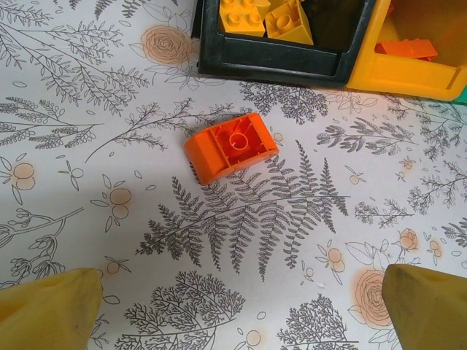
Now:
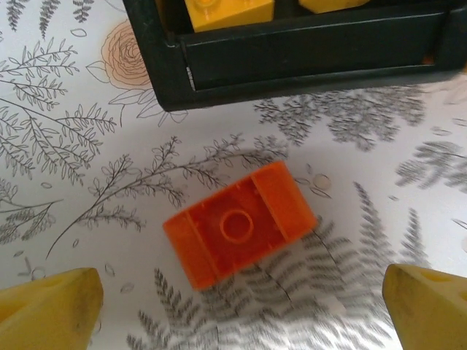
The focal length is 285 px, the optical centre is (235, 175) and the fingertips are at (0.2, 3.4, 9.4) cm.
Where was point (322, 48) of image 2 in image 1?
[287, 56]
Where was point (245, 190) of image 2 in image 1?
[243, 123]
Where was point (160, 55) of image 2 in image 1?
[212, 37]
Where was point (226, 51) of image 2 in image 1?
[243, 45]
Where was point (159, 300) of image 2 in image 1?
[174, 197]
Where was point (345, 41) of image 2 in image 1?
[297, 56]
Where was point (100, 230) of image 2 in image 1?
[132, 147]
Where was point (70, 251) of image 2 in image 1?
[106, 159]
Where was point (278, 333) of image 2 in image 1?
[254, 221]
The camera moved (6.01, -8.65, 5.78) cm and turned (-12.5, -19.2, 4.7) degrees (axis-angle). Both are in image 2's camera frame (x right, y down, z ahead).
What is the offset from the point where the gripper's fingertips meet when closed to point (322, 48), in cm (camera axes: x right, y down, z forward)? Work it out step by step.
Match in image 1: (287, 56)
Lens distortion: small
With the camera's turn undone = (287, 56) rotated by (12.5, 19.2, -4.7) degrees = (397, -60)
Shift in y = -60 - 48 = -108 px
Pixels from centre = -60 - 175 = -235 px
Depth = (focal length * move down - pixels from centre * move ahead) / shift = (285 * (-8.65) - (-235) * 5.78) / (-108) = (-2465.25 - (-1358.3)) / (-108) = -1106.95 / (-108) = 10.2 cm
Right of the camera = (x - centre x) * depth / focal length = (322 - 235) * 10.2 / 285 = 3.1 cm
Down from the camera = (y - centre y) * depth / focal length = (48 - 175) * 10.2 / 285 = -4.5 cm
From the fingertips = (right, down, depth) - fingertips = (3.1, -4.5, 10.2) - (0.2, 3.4, 9.4) = (2.9, -7.9, 0.8) cm
Between the fingers? no
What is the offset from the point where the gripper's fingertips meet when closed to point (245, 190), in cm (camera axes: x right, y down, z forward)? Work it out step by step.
Match in image 1: (243, 123)
Lens distortion: small
With the camera's turn undone = (243, 123) rotated by (12.5, 19.2, -4.7) degrees = (340, 43)
Shift in y = 43 - 190 = -147 px
Pixels from centre = 43 - 175 = -132 px
Depth = (focal length * move down - pixels from centre * move ahead) / shift = (285 * (-8.65) - (-132) * 5.78) / (-147) = (-2465.25 - (-762.96)) / (-147) = -1702.29 / (-147) = 11.6 cm
Right of the camera = (x - centre x) * depth / focal length = (245 - 235) * 11.6 / 285 = 0.4 cm
Down from the camera = (y - centre y) * depth / focal length = (190 - 175) * 11.6 / 285 = 0.6 cm
From the fingertips = (right, down, depth) - fingertips = (0.4, 0.6, 11.6) - (0.2, 3.4, 9.4) = (0.2, -2.8, 2.2) cm
Between the fingers? no
